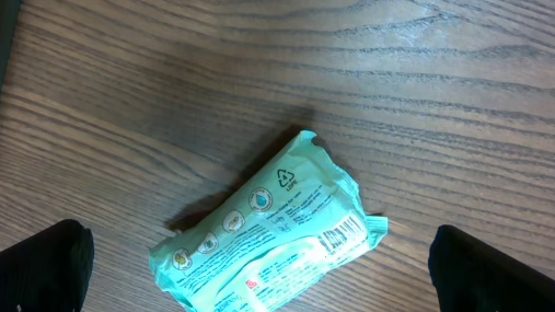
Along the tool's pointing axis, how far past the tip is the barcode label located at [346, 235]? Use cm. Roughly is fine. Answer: 8 centimeters
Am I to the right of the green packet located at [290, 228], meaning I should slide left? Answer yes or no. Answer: no
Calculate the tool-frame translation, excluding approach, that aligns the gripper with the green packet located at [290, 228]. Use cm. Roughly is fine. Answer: 2 centimeters right, then 7 centimeters down
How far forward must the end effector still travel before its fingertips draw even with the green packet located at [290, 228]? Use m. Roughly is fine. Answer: 0.08 meters
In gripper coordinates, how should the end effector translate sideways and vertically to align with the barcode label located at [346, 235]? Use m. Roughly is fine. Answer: 0.05 meters right, then 0.07 meters down
